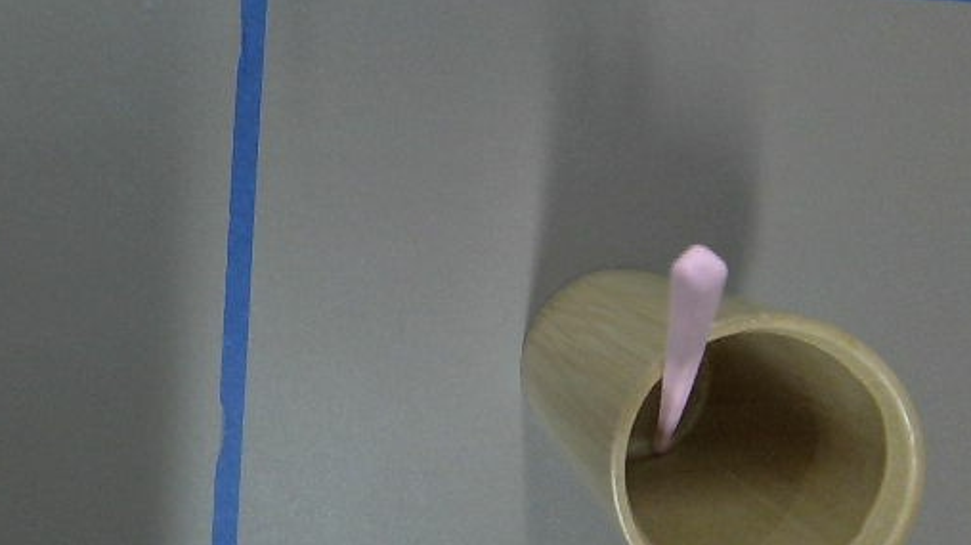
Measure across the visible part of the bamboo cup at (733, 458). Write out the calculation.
Physical size ~ 12.5 cm
Endpoints: (532, 400), (914, 510)
Apparent size = sqrt((914 - 532)**2 + (510 - 400)**2) = 398 px
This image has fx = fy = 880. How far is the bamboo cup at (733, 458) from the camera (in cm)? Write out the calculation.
Distance = focal length * physical size / apparent size = 880 * 12.5 / 398 = 27.6 cm
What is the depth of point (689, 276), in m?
0.20
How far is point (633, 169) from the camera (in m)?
0.35
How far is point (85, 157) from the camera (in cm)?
34.7
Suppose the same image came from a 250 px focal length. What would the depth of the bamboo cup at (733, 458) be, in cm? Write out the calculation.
Distance = focal length * physical size / apparent size = 250 * 12.5 / 398 = 7.9 cm
